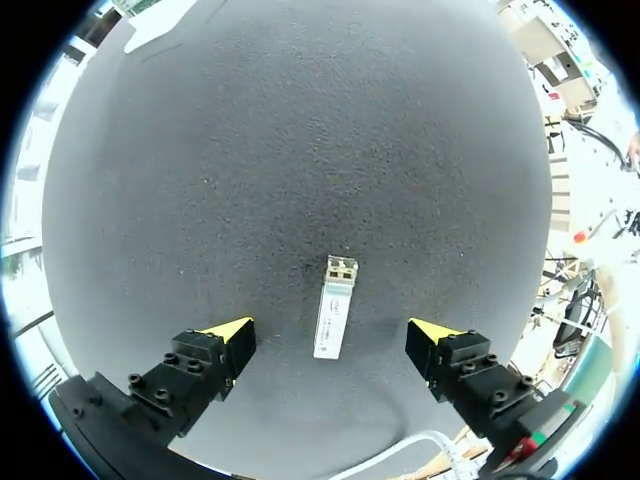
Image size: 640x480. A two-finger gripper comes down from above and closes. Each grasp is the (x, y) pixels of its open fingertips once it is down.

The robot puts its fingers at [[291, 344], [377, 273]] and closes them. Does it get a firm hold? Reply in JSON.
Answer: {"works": false, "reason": "slips"}

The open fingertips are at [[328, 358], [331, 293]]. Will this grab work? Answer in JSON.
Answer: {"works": false, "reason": "finger_hits_object"}

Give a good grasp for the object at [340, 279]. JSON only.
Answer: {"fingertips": [[275, 299], [385, 321]]}

